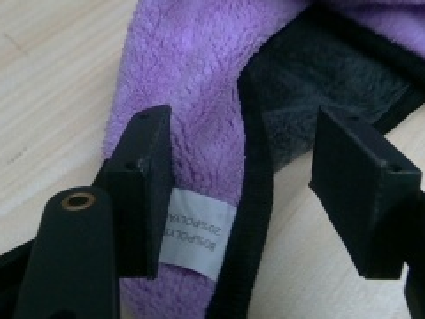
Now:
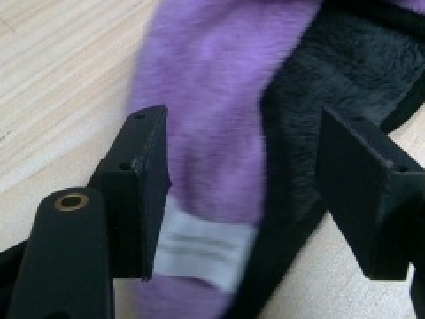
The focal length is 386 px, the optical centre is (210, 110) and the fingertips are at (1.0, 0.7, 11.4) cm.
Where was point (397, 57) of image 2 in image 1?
[377, 80]
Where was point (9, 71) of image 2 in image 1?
[24, 92]
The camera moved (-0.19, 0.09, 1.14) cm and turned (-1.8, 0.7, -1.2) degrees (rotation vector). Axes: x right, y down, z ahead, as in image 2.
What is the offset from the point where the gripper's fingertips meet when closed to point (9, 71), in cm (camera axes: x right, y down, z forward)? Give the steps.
In image 1: (24, 92)
Lens distortion: small
Without the rotation = (24, 92) rotated by (1.8, -0.7, 1.2) degrees = (18, 76)
Disparity in x = 18 - 9 = 9 px, too small to triangulate
Estimated depth: about 15.0 cm
Right of the camera = (x - centre x) * depth / focal length = (9 - 210) * 15.0 / 386 = -7.8 cm
Down from the camera = (y - centre y) * depth / focal length = (71 - 110) * 15.0 / 386 = -1.5 cm
From the fingertips = (right, down, depth) - fingertips = (-7.8, -1.5, 15.0) - (1.0, 0.7, 11.4) = (-8.8, -2.2, 3.6) cm
Between the fingers? no
